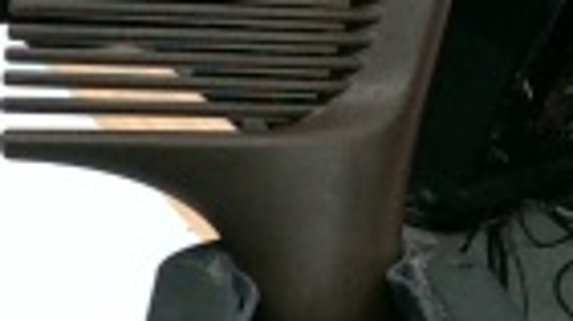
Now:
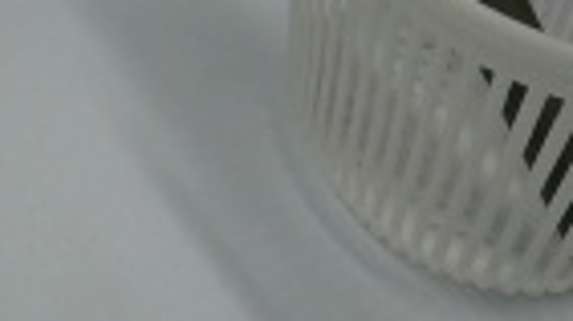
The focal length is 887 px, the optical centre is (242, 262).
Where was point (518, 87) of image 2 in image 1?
out of view
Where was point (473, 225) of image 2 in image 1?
out of view
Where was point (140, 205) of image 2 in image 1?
out of view
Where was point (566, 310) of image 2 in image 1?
out of view
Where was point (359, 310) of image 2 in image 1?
out of view
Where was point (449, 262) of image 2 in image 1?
out of view
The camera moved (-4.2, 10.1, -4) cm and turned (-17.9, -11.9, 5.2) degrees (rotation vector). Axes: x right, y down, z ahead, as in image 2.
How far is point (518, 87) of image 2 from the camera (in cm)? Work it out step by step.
Same point in image 1: out of view, so can't triangulate
Depth by eye ≈ 18.1 cm
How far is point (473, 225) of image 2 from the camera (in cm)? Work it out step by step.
Same point in image 1: out of view, so can't triangulate
Depth by eye ≈ 22.2 cm
